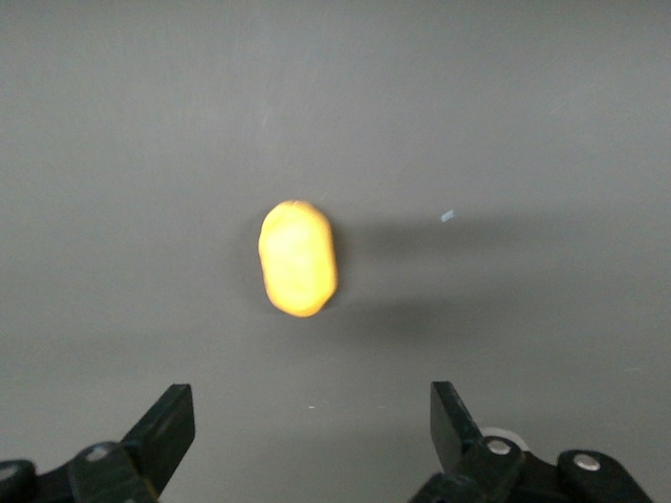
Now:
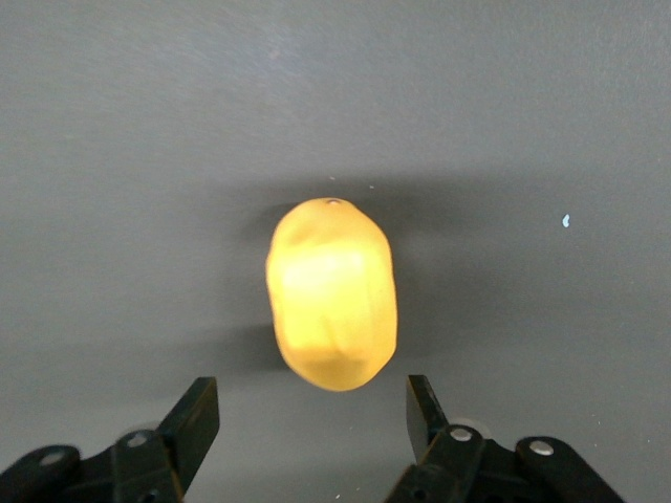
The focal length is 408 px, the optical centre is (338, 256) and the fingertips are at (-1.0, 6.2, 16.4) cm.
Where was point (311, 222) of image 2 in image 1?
[283, 213]
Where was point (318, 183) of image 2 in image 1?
[291, 193]
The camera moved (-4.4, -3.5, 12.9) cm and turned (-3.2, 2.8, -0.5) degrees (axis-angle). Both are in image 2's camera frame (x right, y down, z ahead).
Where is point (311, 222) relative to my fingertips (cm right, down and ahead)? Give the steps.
Match in image 1: (283, 213)
Lens distortion: small
Corrected for the turn = (283, 213) rotated by (3.2, -2.8, 0.5) degrees = (263, 189)
Parallax in x = 263 - 311 = -48 px
Pixels from centre = 263 - 338 = -75 px
Depth = (focal length * move right - pixels from centre * move ahead) / parallax = (408 * (-4.4) - (-75) * 12.9) / (-48) = (-1795.2 - (-967.5)) / (-48) = -827.7 / (-48) = 17.2 cm
Right of the camera = (x - centre x) * depth / focal length = (311 - 338) * 17.2 / 408 = -1.1 cm
Down from the camera = (y - centre y) * depth / focal length = (222 - 256) * 17.2 / 408 = -1.4 cm
Offset = (right, down, depth) - fingertips = (-1.1, -1.4, 17.2) - (-1.0, 6.2, 16.4) = (-0.1, -7.6, 0.8) cm
Between the fingers? no
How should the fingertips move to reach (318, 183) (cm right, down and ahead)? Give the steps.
Match in image 1: (291, 193)
Lens distortion: small
Corrected for the turn = (291, 193) rotated by (3.2, -2.8, 0.5) degrees = (271, 168)
Parallax in x = 271 - 318 = -47 px
Pixels from centre = 271 - 338 = -67 px
Depth = (focal length * move right - pixels from centre * move ahead) / parallax = (408 * (-4.4) - (-67) * 12.9) / (-47) = (-1795.2 - (-864.3)) / (-47) = -930.9 / (-47) = 19.8 cm
Right of the camera = (x - centre x) * depth / focal length = (318 - 338) * 19.8 / 408 = -1.0 cm
Down from the camera = (y - centre y) * depth / focal length = (183 - 256) * 19.8 / 408 = -3.5 cm
Offset = (right, down, depth) - fingertips = (-1.0, -3.5, 19.8) - (-1.0, 6.2, 16.4) = (0.0, -9.7, 3.4) cm
Between the fingers? no
